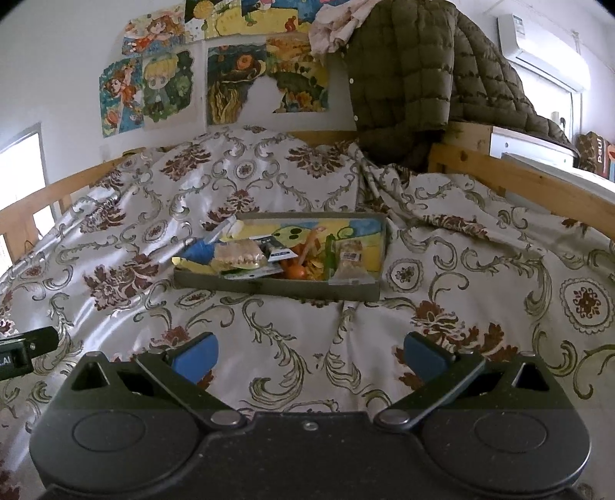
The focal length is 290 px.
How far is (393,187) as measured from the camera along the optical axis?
2.209 feet

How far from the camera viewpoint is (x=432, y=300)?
1.222 ft

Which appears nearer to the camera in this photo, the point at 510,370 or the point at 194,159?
the point at 510,370

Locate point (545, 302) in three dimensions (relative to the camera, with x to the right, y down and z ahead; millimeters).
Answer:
(275, 43, 253)

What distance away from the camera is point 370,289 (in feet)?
1.282

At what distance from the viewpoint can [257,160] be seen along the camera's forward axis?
78.7cm

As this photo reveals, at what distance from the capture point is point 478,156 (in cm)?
53.4

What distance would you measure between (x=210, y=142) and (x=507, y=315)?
0.905 meters

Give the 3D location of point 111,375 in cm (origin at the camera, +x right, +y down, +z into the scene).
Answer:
(-5.6, 3.1, 6.2)

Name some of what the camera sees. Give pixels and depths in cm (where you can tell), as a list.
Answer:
- olive quilted jacket [404,80]: 68.4 cm
- patterned quilt [300,331]: 36.1 cm
- shallow grey-green tray [277,287]: 42.2 cm
- clear packet [348,263]

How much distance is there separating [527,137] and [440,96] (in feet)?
0.832

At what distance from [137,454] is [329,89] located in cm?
133.2

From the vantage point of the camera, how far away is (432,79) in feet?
1.963

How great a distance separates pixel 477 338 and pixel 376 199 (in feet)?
1.550

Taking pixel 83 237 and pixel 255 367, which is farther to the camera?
pixel 83 237

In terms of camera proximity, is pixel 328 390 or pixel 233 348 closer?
pixel 328 390

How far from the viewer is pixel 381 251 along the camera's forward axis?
50.9 cm

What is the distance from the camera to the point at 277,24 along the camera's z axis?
91.7cm
